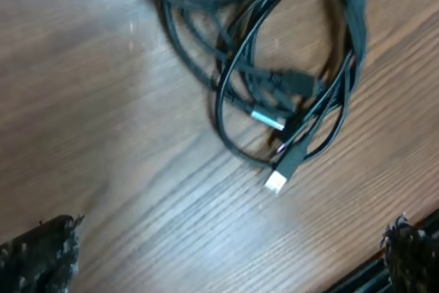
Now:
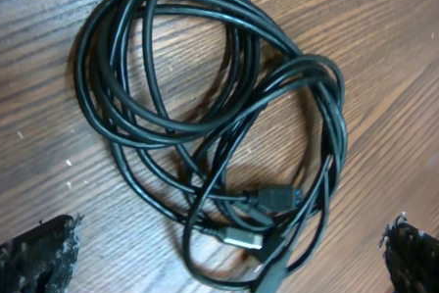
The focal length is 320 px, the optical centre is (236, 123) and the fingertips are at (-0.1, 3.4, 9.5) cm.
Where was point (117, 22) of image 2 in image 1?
out of view
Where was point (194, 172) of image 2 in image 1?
[228, 47]
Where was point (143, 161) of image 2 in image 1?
[187, 26]
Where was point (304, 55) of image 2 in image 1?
out of view
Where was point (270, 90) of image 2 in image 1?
out of view
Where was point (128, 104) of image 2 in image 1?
out of view
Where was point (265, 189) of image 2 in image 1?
[288, 71]
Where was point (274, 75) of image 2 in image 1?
out of view
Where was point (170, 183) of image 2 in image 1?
[206, 50]
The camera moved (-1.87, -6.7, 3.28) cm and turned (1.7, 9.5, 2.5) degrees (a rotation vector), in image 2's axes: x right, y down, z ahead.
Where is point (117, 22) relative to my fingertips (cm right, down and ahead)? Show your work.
Match in image 1: out of view, so can't triangulate
Depth by eye ≈ 12.5 cm
Right of the camera = (x − centre x) × depth ÷ focal length = (117 − 236) × 12.5 ÷ 320 = -4.6 cm
Down from the camera = (y − centre y) × depth ÷ focal length = (22 − 123) × 12.5 ÷ 320 = -3.9 cm
From the fingertips = (right, down, depth) − fingertips = (-4.6, -3.9, 12.5) − (-0.1, 3.4, 9.5) = (-4.5, -7.3, 3.0) cm
Between the fingers? no
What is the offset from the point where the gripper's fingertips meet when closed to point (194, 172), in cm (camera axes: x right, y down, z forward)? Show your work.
Match in image 1: (228, 47)
Lens distortion: small
Corrected for the turn = (228, 47) rotated by (-1.7, -9.5, -2.5) degrees = (171, 57)
Shift in y = 57 − 172 = -115 px
Pixels from centre = 57 − 123 = -66 px
Depth = (focal length × move down − pixels from centre × move ahead) ÷ shift = (320 × (-6.7) − (-66) × 3.28) ÷ (-115) = (-2144 − (-216.48)) ÷ (-115) = -1927.52 ÷ (-115) = 16.8 cm
Right of the camera = (x − centre x) × depth ÷ focal length = (194 − 236) × 16.8 ÷ 320 = -2.2 cm
Down from the camera = (y − centre y) × depth ÷ focal length = (172 − 123) × 16.8 ÷ 320 = 2.6 cm
From the fingertips = (right, down, depth) − fingertips = (-2.2, 2.6, 16.8) − (-0.1, 3.4, 9.5) = (-2.1, -0.8, 7.3) cm
Between the fingers? no
